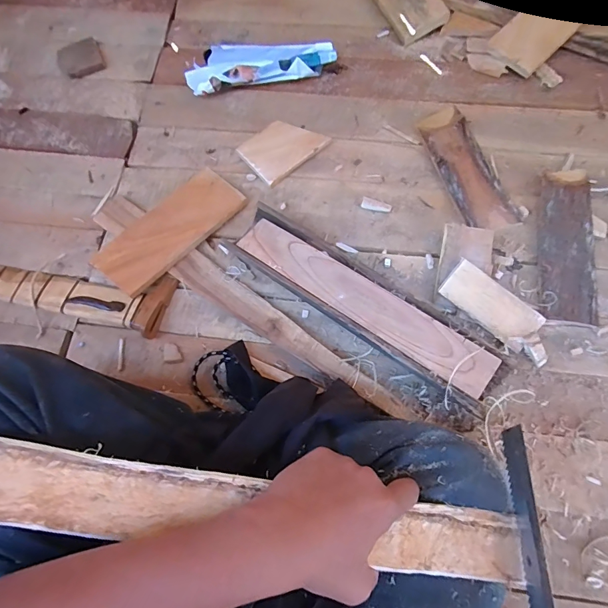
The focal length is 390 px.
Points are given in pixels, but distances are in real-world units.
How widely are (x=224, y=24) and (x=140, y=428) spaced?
32.04 inches

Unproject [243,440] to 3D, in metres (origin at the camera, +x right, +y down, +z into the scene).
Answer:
(-0.059, 0.132, 0.383)

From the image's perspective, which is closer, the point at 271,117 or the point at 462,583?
the point at 462,583

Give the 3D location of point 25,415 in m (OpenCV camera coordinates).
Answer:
(-0.226, 0.091, 0.320)

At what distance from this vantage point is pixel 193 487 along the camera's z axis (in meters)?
0.300

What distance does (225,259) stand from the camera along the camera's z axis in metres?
0.629

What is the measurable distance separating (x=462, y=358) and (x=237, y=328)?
31.8 centimetres

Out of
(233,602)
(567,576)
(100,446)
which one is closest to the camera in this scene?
(233,602)

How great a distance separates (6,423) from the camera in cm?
31.5

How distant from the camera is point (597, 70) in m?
0.721

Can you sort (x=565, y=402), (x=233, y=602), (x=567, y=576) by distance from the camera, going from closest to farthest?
(x=233, y=602) → (x=567, y=576) → (x=565, y=402)

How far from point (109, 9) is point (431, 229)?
0.806 metres

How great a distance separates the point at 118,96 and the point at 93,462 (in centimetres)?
69.9

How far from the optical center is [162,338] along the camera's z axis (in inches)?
23.15

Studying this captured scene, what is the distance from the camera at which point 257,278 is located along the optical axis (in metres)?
0.614

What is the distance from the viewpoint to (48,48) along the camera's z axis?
0.783 m

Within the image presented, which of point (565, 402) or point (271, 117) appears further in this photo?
point (271, 117)

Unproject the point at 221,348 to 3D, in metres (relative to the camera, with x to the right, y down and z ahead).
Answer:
(-0.121, 0.065, 0.575)

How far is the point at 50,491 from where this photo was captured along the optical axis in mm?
288

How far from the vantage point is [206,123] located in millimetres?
714

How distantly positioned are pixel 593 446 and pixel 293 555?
1.499 feet

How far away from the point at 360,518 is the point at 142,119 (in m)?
0.747

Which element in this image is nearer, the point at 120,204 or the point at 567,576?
the point at 567,576
